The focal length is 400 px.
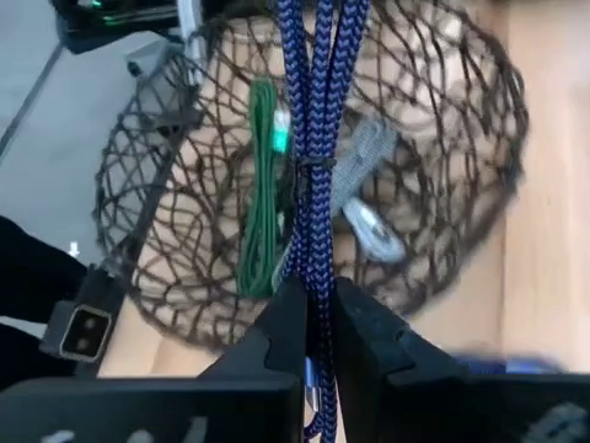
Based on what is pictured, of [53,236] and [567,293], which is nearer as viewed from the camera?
[567,293]

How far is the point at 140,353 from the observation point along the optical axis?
14.26 inches

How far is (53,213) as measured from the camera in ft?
5.42

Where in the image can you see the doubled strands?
(317, 263)

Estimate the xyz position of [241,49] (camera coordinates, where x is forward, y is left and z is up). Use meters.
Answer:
(0.498, 0.067, 0.215)

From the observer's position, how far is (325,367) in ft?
0.33

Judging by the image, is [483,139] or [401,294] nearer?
[401,294]

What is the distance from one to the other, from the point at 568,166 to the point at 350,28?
0.32 meters

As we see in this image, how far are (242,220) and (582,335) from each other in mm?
281

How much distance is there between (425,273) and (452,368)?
0.27 meters

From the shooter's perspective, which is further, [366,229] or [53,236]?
[53,236]

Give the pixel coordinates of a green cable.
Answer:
(257, 185)

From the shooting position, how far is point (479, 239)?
0.32m

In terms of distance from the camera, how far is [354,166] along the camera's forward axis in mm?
336

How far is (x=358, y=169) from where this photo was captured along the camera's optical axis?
0.33 metres

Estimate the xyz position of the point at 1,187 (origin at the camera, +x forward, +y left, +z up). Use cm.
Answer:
(183.3, 139.6, 16.1)

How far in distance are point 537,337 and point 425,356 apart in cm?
27.1

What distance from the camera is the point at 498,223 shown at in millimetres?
323

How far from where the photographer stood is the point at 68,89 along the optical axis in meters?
2.01
